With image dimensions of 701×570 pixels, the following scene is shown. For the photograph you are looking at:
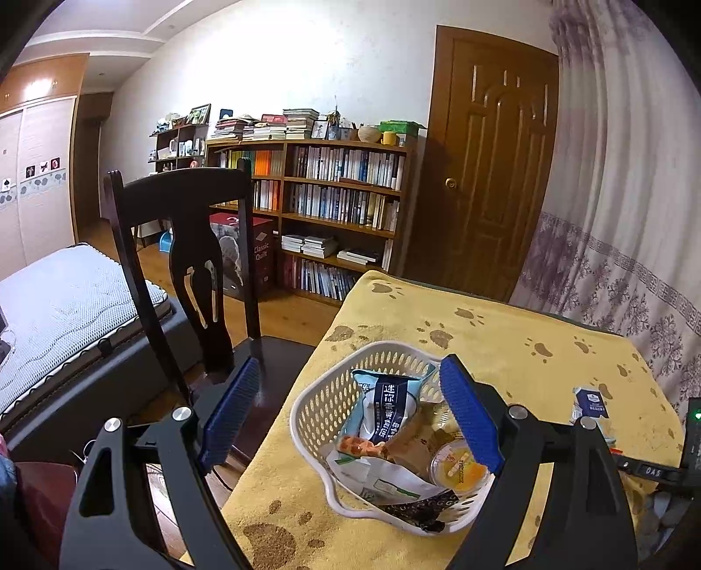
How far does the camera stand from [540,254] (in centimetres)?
119.6

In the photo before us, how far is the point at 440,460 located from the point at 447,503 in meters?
0.041

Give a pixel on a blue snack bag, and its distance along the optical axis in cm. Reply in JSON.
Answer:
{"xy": [387, 410], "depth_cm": 20.1}

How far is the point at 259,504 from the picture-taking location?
149mm

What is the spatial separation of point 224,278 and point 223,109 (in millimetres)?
1411

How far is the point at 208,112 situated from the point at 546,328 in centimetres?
285.4

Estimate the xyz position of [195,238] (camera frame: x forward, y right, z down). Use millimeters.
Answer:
(540, -347, -112)

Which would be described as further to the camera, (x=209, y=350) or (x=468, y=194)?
(x=468, y=194)

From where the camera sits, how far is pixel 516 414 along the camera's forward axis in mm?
65

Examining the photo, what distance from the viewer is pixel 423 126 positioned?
1.394 m

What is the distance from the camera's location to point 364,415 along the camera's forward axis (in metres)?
0.215

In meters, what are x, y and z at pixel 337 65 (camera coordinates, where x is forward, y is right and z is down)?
(1.420, -0.072, -1.560)

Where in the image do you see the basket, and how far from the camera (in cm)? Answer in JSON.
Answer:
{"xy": [323, 394], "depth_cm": 21.2}

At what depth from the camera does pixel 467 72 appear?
1.158m

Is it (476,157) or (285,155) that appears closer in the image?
(476,157)

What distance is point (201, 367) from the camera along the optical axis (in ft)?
3.832

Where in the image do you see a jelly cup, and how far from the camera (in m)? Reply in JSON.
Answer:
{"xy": [455, 468], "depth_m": 0.155}

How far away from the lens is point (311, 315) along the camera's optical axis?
5.716 feet

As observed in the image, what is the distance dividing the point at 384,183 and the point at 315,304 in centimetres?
92.4

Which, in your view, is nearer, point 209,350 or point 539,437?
point 539,437
